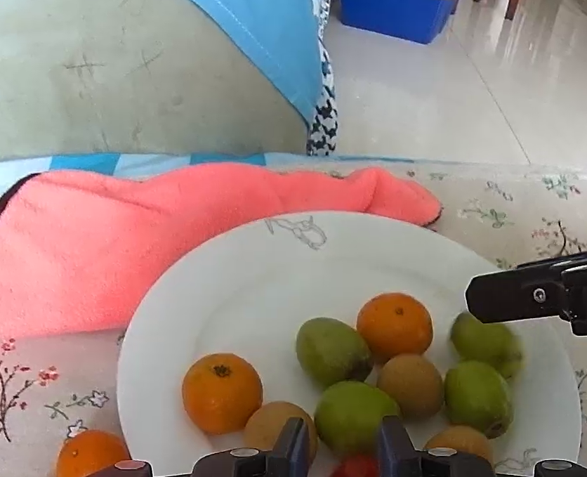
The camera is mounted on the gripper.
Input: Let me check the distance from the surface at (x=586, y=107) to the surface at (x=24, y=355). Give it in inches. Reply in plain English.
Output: Roughly 68.3 in in a straight line.
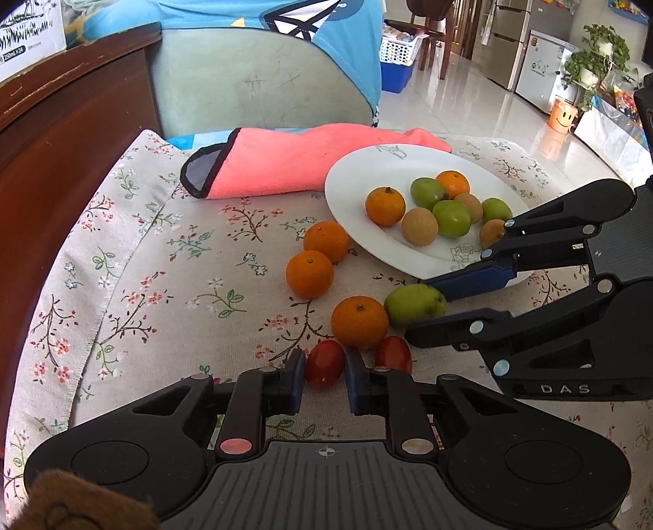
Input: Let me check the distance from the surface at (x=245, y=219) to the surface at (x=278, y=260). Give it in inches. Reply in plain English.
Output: Roughly 2.2 in in a straight line.
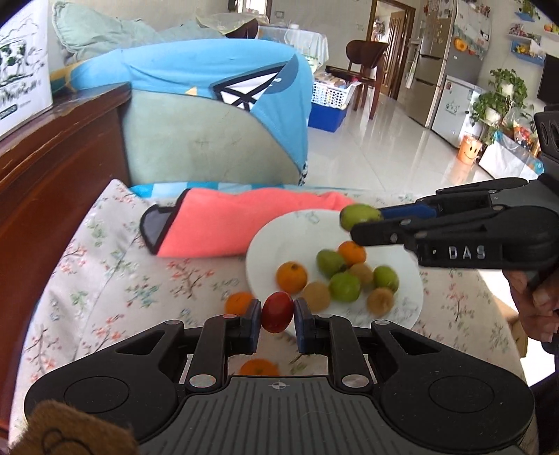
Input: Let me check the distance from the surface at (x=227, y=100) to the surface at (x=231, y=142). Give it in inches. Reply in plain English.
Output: Roughly 2.9 in in a straight line.
